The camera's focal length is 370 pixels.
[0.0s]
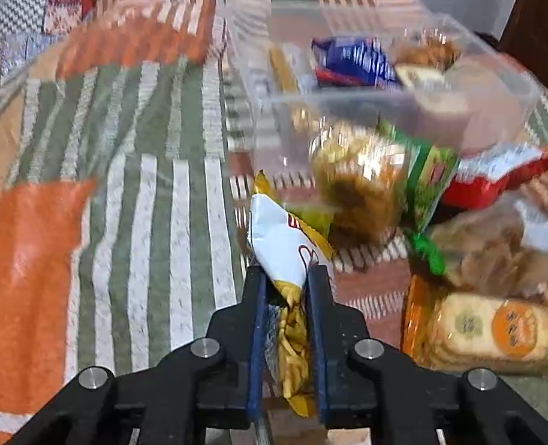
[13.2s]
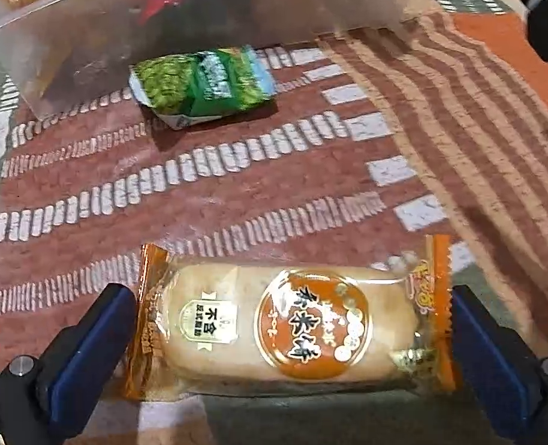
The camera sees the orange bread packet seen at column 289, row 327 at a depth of 9.3 centimetres.
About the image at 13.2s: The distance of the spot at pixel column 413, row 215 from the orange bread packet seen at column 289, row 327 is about 7.5 centimetres.
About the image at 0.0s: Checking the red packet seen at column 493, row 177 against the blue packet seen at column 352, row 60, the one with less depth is the red packet.
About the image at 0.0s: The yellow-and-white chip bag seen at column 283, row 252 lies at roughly 12.1 centimetres from the camera.
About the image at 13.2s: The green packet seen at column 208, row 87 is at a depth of 16.0 centimetres.
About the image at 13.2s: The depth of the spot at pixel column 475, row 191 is 14.6 centimetres.
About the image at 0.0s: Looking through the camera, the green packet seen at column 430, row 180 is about 20.8 centimetres away.
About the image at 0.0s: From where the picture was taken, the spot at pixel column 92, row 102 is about 28.9 centimetres away.
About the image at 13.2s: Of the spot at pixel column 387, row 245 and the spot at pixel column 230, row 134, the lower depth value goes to the spot at pixel column 387, row 245.
